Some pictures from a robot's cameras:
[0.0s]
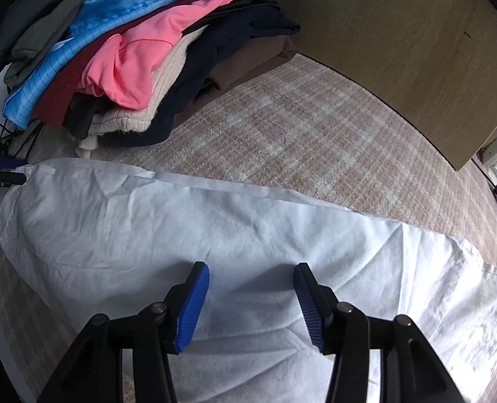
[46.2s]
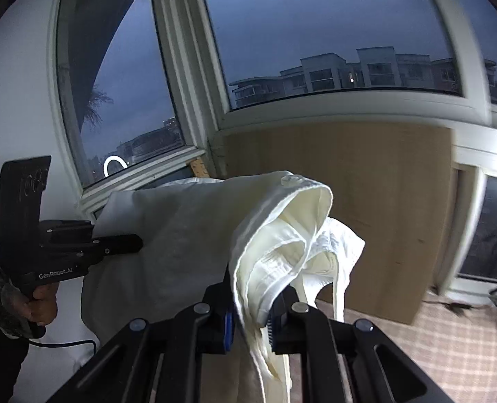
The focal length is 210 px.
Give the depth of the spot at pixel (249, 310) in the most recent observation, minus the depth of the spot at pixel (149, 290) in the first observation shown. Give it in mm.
-31

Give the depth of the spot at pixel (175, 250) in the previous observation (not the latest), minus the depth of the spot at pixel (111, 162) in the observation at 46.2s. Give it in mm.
-378

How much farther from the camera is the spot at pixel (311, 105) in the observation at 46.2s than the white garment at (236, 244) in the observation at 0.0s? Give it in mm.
254

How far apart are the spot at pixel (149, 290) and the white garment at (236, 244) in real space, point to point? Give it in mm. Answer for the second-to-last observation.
65

